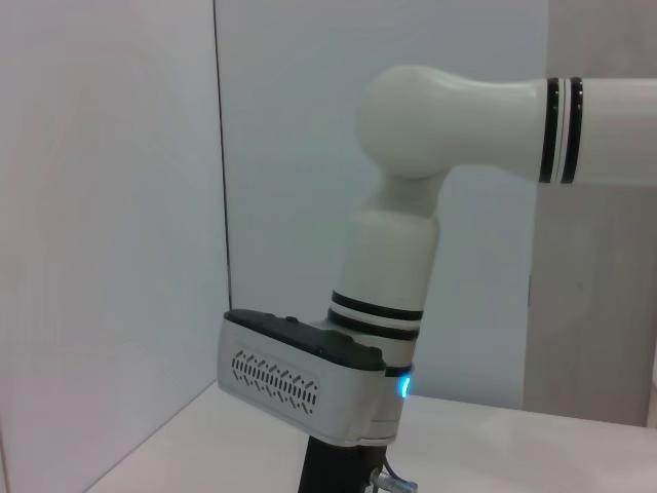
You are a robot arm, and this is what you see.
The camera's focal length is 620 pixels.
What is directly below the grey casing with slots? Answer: A black part
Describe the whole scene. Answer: A smooth white robot arm comes in from the right and bends downward, with dark bands around its sections and a small blue light near its lower end. A grey casing with a dark top and a pattern of slots is attached there, with a black part below it. Behind it are plain pale panels and a white surface.
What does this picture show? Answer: It shows a white robot arm with black bands and a grey vented device attached to it, in front of pale panels.
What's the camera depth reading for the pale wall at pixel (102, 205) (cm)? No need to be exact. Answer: roughly 60 cm
